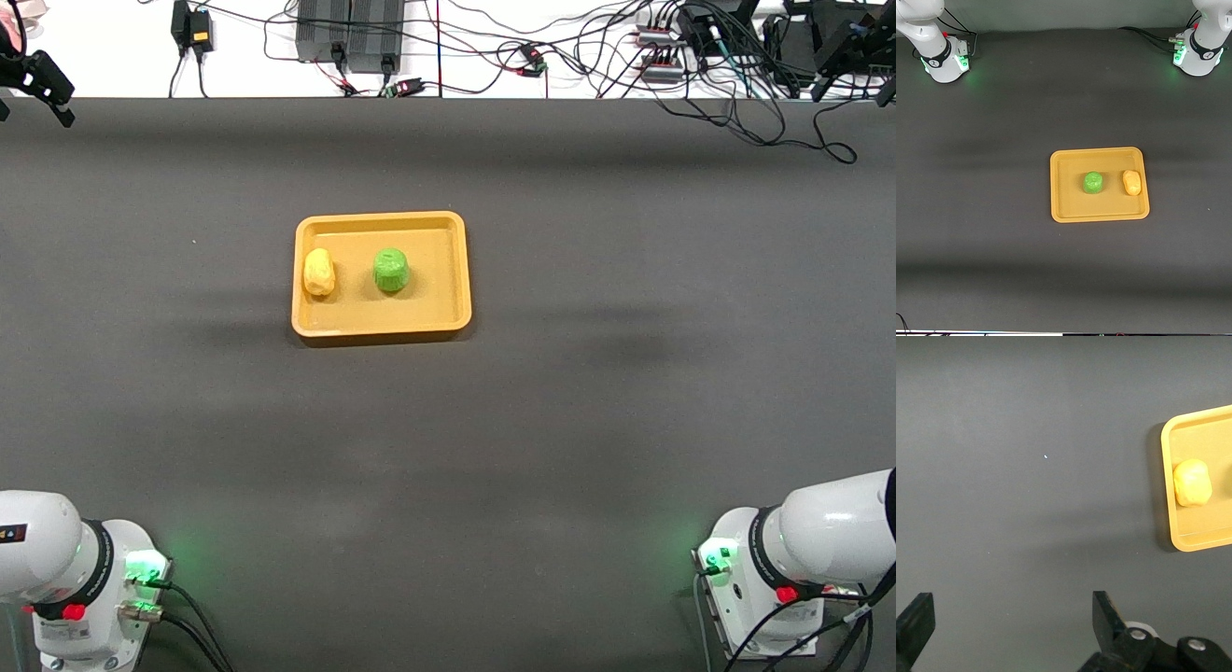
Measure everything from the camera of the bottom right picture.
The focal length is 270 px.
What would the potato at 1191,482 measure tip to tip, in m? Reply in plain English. The longest measurement of the potato at 1191,482 is around 0.084 m.
